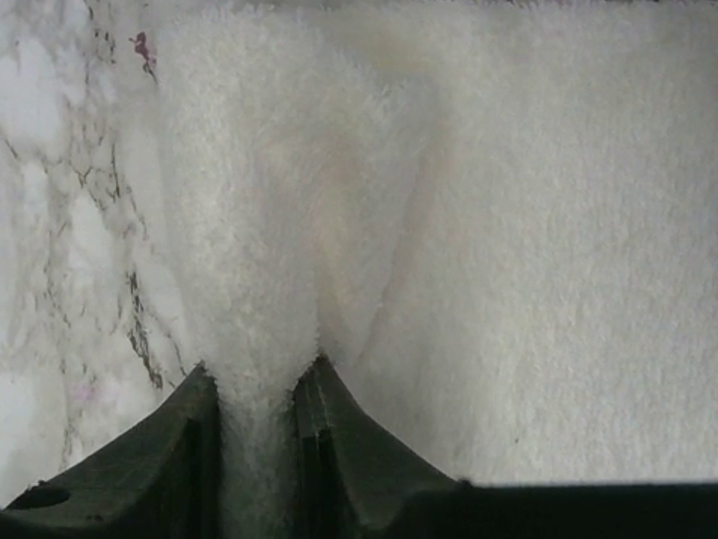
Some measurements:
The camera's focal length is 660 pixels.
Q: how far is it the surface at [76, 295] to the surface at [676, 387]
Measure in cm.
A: 14.6 centimeters
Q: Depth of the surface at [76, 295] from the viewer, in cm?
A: 16.5 centimeters
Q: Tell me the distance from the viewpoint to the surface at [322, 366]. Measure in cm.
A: 13.2 centimeters
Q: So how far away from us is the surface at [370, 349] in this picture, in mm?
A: 157 millimeters
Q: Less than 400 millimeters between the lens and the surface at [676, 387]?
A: Yep
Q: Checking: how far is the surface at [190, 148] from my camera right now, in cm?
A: 13.4 centimeters
